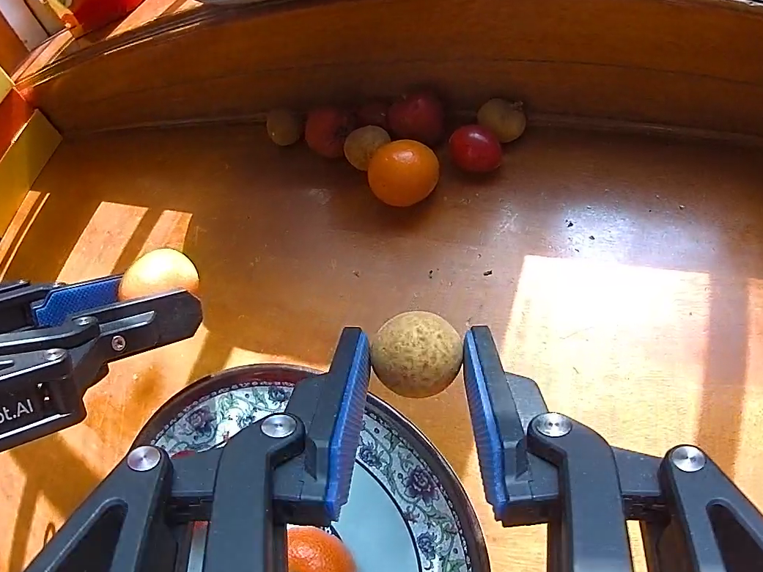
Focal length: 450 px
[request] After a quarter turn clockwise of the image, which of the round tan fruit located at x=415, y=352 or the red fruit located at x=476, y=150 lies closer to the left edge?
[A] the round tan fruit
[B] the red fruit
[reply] A
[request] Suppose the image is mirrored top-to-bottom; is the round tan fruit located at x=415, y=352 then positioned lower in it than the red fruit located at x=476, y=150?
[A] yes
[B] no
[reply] B
